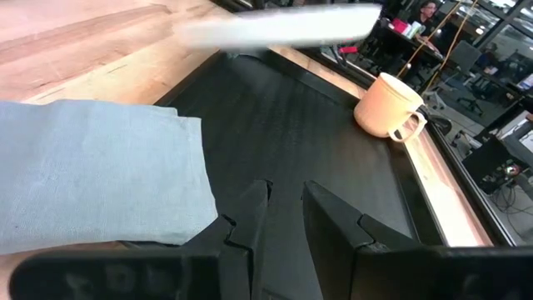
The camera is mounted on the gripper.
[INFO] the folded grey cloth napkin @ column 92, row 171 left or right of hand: Left.
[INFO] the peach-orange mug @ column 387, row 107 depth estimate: 443mm.
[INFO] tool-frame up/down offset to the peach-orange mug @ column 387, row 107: 33mm down.
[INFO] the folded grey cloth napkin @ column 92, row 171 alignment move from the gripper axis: 128mm to the left and 22mm down.
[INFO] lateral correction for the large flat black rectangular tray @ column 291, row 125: Right.
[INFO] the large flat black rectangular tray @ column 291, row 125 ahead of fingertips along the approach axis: 274mm.
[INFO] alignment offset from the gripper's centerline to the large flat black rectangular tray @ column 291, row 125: 27mm to the right and 45mm down.
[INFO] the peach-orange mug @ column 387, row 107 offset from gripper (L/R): 190mm to the right.
